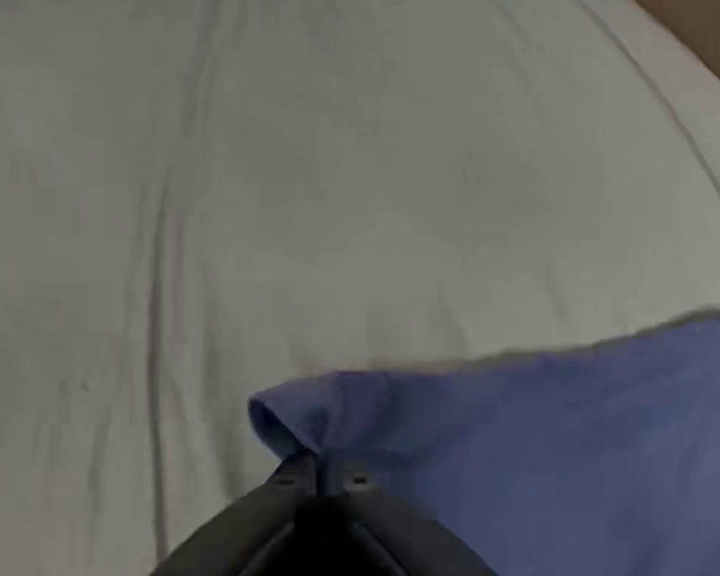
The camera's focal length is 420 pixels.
**Question:** Give me the range from the camera to the point at <464, 496>. Report lengths in mm.
**Answer:** 174

**Question:** Give me the range from the camera to the point at <256, 445>. Report lengths in mm.
**Answer:** 177

**Question:** Give me the range from the camera to the point at <567, 282>. Report lengths in mm.
**Answer:** 244

**Question:** Give me the range from the camera to the point at <502, 109>. Report lengths in mm.
**Answer:** 316

**Question:** Give me the range from the camera to the point at <390, 3>. Report lengths in mm.
**Answer:** 386

